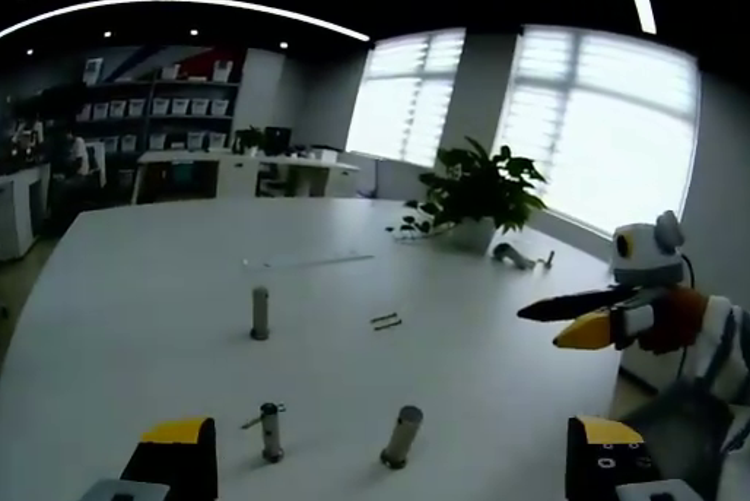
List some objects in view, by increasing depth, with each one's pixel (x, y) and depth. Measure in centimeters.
metal cylinder: [272, 452], 21.2 cm
metal cylinder: [409, 422], 21.8 cm
metal cylinder: [260, 295], 33.5 cm
green potted plant: [476, 194], 88.2 cm
white desk: [237, 177], 247.3 cm
white storage bin: [180, 105], 323.1 cm
white storage bin: [222, 70], 333.2 cm
white window blind: [400, 111], 334.1 cm
white storage bin: [194, 139], 363.2 cm
white storage bin: [216, 140], 386.6 cm

